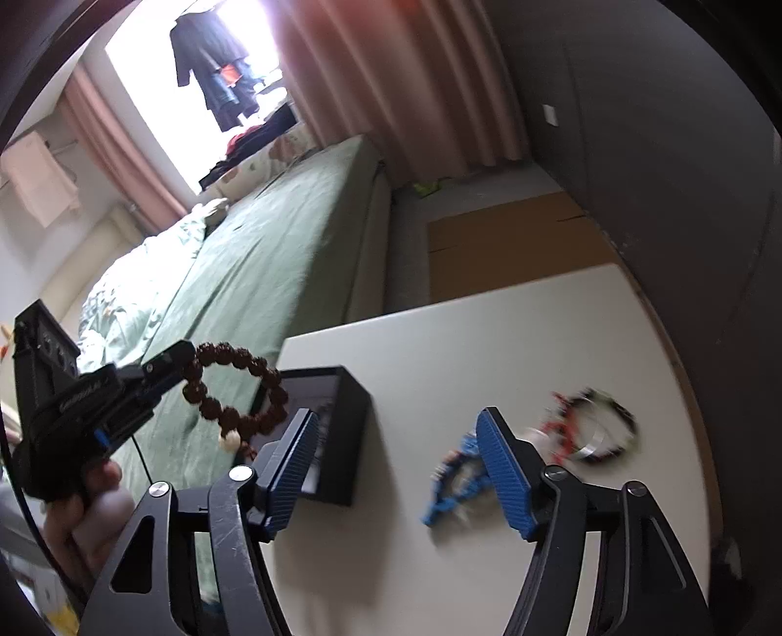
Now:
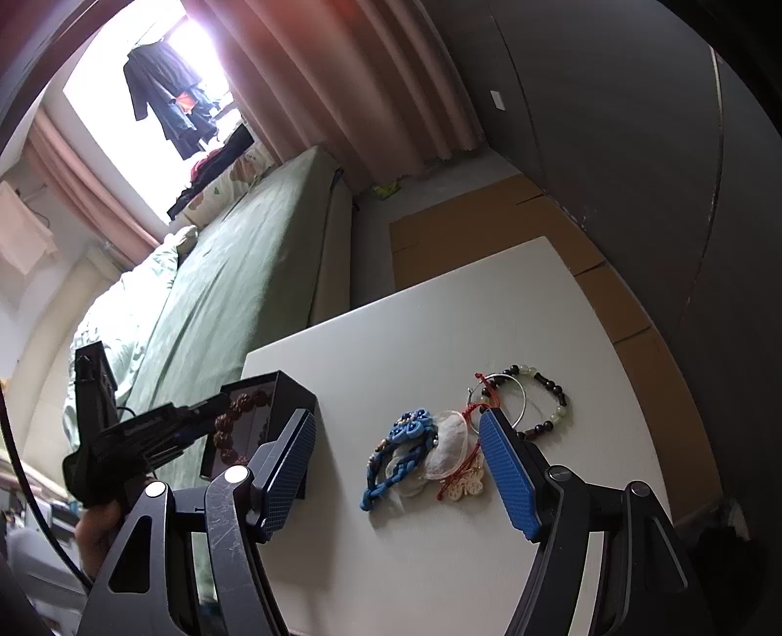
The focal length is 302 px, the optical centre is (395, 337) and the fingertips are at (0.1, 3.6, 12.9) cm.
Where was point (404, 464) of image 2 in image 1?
[478, 479]
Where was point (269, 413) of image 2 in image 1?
[330, 410]
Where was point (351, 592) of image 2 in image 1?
[400, 609]
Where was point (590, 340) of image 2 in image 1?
[656, 372]
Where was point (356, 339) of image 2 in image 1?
[419, 339]
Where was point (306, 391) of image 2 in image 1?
[362, 389]
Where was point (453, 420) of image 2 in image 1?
[532, 437]
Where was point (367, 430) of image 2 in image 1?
[432, 439]
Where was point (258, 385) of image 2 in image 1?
[314, 377]
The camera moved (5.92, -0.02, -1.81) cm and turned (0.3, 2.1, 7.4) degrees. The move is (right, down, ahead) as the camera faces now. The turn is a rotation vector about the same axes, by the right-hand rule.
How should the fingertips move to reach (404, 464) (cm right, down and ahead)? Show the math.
Same point in image 1: (478, 479)
Lens distortion: too large to triangulate
Estimated depth ≈ 21.5 cm
Right of the camera ≈ 0.7 cm
Down from the camera ≈ 9.6 cm
From the fingertips = (right, down, depth) − fingertips = (0.7, 9.6, 21.5) − (0.1, 3.6, 12.9) = (0.6, 6.0, 8.6) cm
Is that point where the fingertips would close? no
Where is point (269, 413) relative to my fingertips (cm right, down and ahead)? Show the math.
Same point in image 1: (330, 410)
Lens distortion: too large to triangulate
Estimated depth ≈ 25.5 cm
Right of the camera ≈ -11.6 cm
Down from the camera ≈ 7.0 cm
From the fingertips = (right, down, depth) − fingertips = (-11.6, 7.0, 25.5) − (0.1, 3.6, 12.9) = (-11.7, 3.4, 12.6) cm
Is that point where the fingertips would close? no
